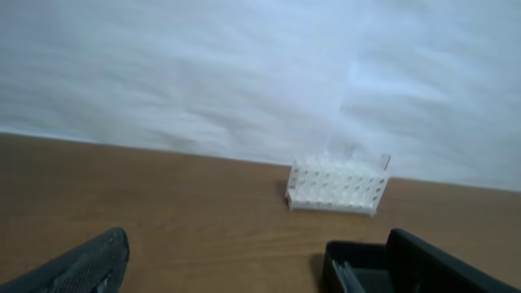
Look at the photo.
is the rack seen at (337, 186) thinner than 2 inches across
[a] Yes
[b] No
[b] No
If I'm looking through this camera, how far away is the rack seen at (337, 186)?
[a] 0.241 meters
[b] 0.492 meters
[b] 0.492 meters
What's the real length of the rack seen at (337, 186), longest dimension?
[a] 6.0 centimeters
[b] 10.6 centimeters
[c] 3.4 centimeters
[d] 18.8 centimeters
[d] 18.8 centimeters
